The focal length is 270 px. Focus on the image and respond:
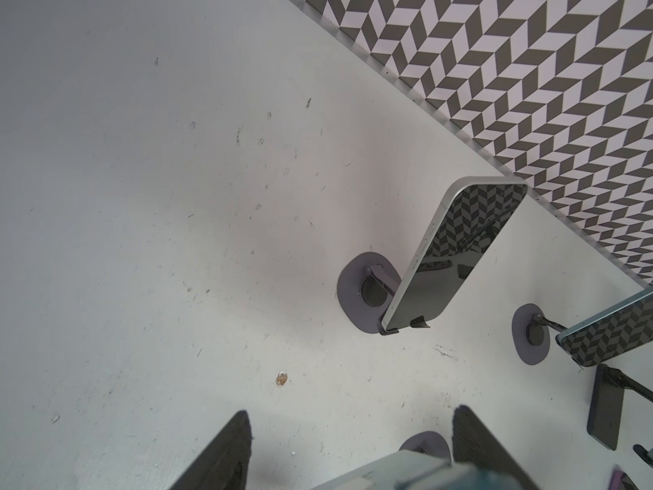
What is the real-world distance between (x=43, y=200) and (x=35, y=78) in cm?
9.5

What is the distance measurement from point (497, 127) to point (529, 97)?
2.15 inches

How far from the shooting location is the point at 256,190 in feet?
0.959

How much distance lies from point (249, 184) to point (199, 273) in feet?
0.318

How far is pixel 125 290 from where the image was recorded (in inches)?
9.32

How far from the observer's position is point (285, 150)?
314 mm

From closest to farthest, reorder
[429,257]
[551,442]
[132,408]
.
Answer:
[429,257]
[132,408]
[551,442]

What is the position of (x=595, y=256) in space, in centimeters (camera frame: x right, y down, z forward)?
(50.2, 1.8, 48.2)

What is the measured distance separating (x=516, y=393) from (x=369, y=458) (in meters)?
0.236

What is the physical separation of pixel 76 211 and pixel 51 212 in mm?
15

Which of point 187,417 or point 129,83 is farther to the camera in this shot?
point 129,83

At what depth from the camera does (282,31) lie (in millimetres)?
345

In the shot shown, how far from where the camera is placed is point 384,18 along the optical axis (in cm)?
36.6

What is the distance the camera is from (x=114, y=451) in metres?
0.211

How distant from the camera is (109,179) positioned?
0.826 ft

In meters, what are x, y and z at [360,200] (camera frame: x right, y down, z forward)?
(0.044, -0.048, 0.333)

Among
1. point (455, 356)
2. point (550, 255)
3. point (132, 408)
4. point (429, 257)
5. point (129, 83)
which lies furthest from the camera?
point (550, 255)

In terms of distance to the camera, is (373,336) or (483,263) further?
(483,263)

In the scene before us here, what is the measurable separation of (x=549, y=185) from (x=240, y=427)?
582mm

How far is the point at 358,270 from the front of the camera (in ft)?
1.021

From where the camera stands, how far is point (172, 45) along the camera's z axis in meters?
0.296

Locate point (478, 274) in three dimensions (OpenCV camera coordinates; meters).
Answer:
(0.215, 0.040, 0.373)

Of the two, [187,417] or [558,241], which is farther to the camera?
[558,241]
